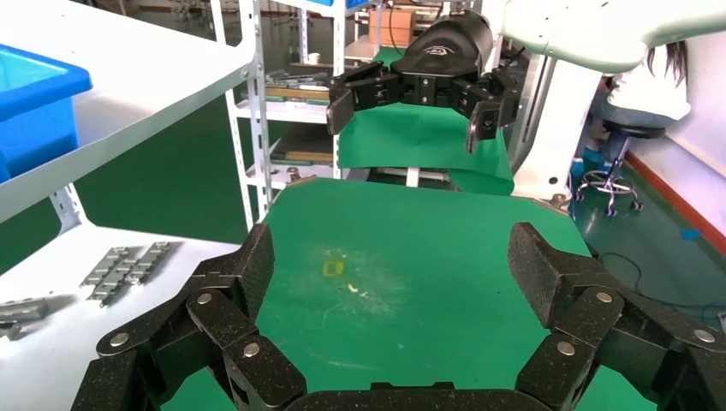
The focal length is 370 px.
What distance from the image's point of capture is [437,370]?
51.5cm

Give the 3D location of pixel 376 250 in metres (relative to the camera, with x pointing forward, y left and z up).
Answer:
(0.724, -0.024, -0.078)

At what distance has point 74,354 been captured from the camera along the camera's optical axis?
57.1cm

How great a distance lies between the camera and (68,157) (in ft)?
0.997

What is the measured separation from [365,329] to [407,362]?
0.080 meters

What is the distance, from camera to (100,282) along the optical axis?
0.702 metres

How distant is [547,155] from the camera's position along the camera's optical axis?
2.355 m

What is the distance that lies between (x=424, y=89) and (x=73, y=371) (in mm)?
633

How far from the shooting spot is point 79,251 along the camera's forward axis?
0.772 meters

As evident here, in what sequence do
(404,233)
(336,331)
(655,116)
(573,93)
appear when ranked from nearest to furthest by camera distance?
(336,331) < (404,233) < (573,93) < (655,116)

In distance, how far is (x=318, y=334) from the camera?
1.818ft

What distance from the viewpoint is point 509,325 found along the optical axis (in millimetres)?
592

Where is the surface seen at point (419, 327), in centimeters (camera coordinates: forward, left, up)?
(57.8, -8.7, -18.2)

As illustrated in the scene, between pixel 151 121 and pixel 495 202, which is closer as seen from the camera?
pixel 151 121

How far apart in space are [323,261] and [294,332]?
16.1 centimetres

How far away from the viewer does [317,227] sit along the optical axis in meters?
0.771

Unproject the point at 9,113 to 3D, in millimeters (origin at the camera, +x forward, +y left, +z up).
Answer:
(251, 240, 66)

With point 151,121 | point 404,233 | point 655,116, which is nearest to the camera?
point 151,121

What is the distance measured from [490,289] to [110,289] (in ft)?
2.276

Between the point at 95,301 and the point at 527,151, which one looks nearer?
the point at 95,301

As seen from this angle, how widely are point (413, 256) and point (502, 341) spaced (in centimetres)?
22.0

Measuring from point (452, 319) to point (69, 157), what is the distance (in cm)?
52.8

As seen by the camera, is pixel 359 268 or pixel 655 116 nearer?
pixel 359 268
